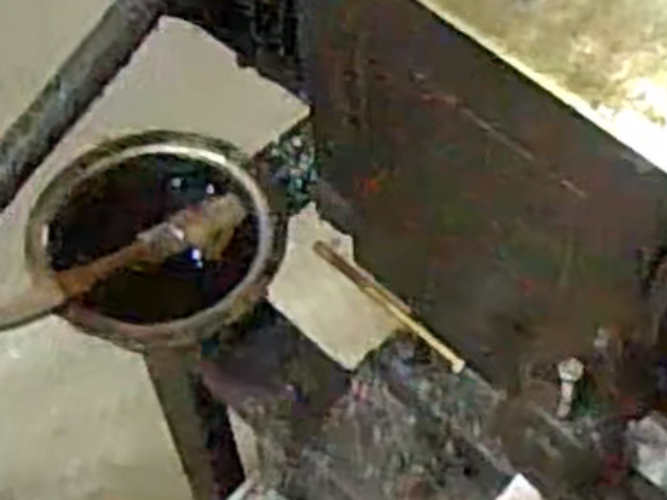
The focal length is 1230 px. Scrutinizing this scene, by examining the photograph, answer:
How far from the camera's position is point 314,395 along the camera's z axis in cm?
67.2

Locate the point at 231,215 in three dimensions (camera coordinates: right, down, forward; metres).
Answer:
(-0.056, -0.019, 0.681)

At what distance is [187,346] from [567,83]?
337 mm

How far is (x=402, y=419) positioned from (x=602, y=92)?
0.310 m

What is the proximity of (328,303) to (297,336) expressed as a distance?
0.081 ft

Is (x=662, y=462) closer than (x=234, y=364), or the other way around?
(x=662, y=462)

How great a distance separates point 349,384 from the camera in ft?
2.203

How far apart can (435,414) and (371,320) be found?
0.062 metres

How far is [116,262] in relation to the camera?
660 millimetres

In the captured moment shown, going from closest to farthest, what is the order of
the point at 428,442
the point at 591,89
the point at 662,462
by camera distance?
1. the point at 591,89
2. the point at 662,462
3. the point at 428,442

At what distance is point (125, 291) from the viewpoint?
66.0 cm

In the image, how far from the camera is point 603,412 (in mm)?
516

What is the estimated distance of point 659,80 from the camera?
0.387m

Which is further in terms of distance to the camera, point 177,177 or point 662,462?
point 177,177

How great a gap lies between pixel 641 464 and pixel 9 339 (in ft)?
3.496

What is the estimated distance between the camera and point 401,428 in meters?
0.655

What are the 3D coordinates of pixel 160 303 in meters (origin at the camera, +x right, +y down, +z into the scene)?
(-0.093, 0.029, 0.667)

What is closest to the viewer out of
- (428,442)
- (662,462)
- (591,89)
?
(591,89)

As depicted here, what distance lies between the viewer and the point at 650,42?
1.298 ft

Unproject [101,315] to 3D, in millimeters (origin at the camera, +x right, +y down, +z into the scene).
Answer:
(-120, 34, 645)

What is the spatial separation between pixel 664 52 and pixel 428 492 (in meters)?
0.327

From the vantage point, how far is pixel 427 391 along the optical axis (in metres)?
0.655
